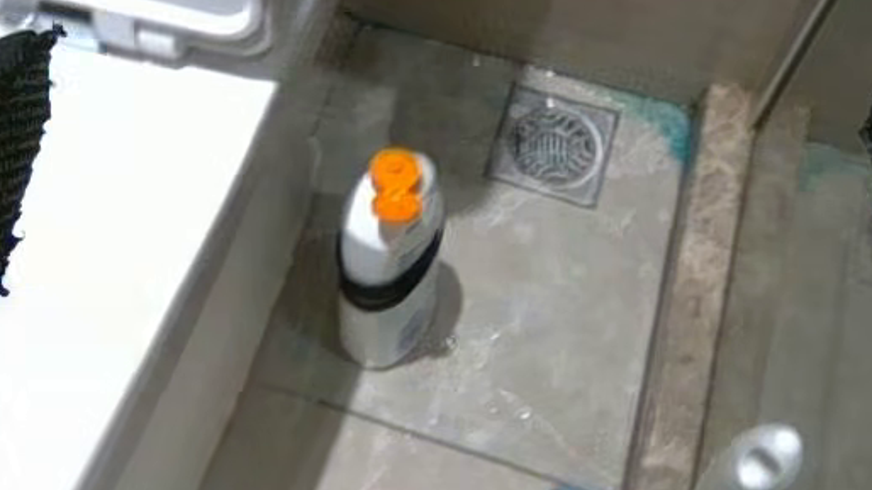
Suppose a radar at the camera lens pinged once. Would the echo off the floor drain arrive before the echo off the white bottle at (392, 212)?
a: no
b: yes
a

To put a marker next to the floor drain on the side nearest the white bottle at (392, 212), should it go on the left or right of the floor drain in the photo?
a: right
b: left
b

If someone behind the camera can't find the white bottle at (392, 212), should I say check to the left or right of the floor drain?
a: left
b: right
a

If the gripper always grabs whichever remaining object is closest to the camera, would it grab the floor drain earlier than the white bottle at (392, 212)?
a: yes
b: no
b

